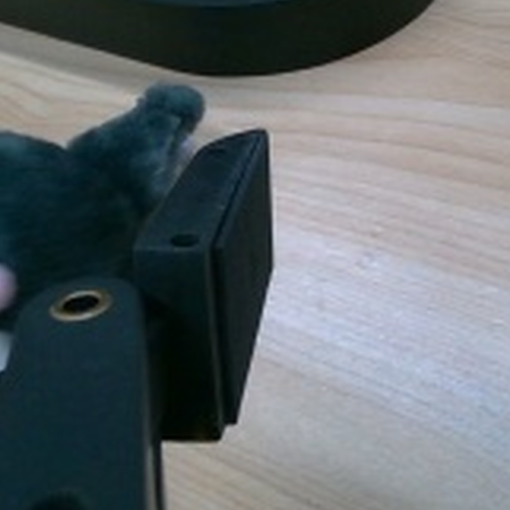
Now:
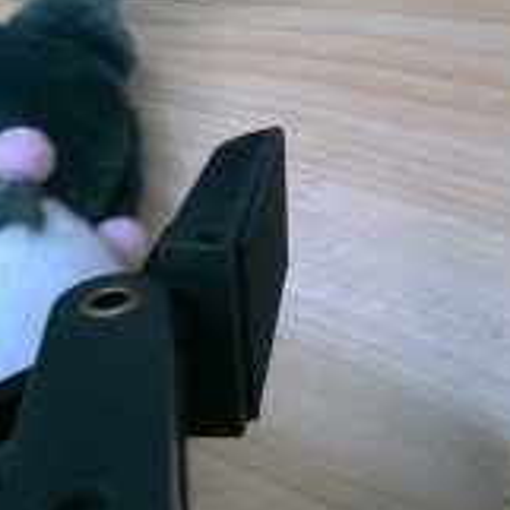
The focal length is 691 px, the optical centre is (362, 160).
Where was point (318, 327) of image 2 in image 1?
[375, 383]
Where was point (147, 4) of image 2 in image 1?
[228, 91]
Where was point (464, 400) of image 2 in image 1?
[504, 454]
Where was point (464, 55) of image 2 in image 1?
[508, 140]
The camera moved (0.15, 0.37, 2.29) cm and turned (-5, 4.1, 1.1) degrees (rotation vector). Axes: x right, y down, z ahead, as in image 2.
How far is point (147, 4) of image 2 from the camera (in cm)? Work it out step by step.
Same point in image 1: (228, 91)
Lens distortion: small
Without the rotation = (228, 91) rotated by (5, -4.1, -1.1) degrees = (172, 31)
Shift in y = 31 − 4 = 27 px
Pixels from centre = 31 − 160 = -129 px
Depth = (focal length × move down − pixels from centre × move ahead) / shift = (691 × 0.37 − (-129) × 2.29) / 27 = (255.67 − (-295.41)) / 27 = 551.08 / 27 = 20.4 cm
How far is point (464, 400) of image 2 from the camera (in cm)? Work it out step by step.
Same point in image 1: (504, 454)
Lens distortion: small
Without the rotation = (504, 454) rotated by (5, -4.1, -1.1) degrees = (454, 380)
Shift in y = 380 − 400 = -20 px
Pixels from centre = 380 − 160 = 220 px
Depth = (focal length × move down − pixels from centre × move ahead) / shift = (691 × 0.37 − 220 × 2.29) / (-20) = (255.67 − 503.8) / (-20) = -248.13 / (-20) = 12.4 cm
